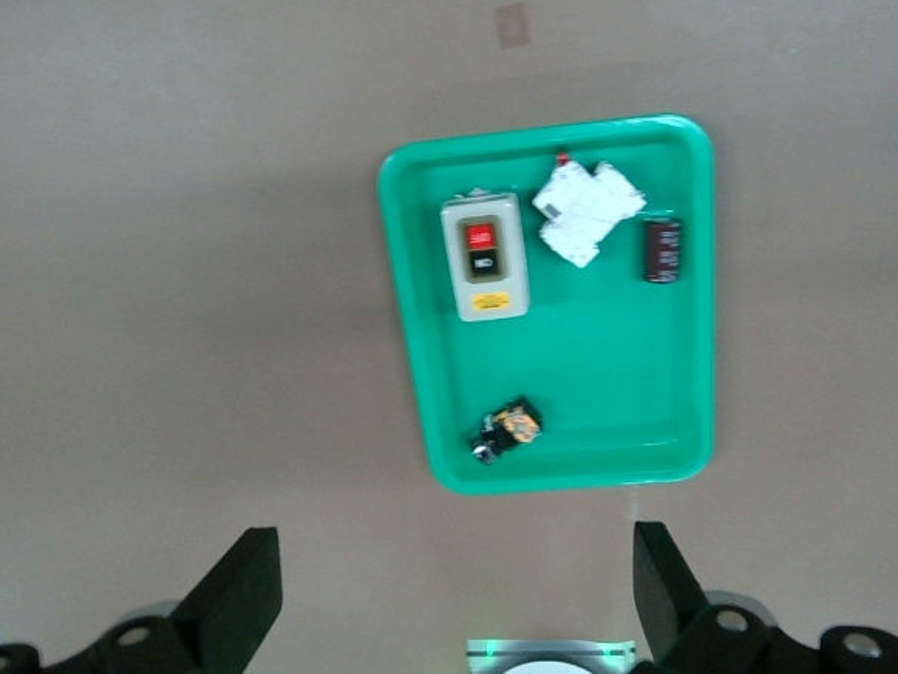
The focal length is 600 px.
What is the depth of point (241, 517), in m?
0.645
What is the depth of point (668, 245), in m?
0.484
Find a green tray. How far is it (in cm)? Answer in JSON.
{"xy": [608, 353], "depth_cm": 54.9}
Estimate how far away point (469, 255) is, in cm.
47.3
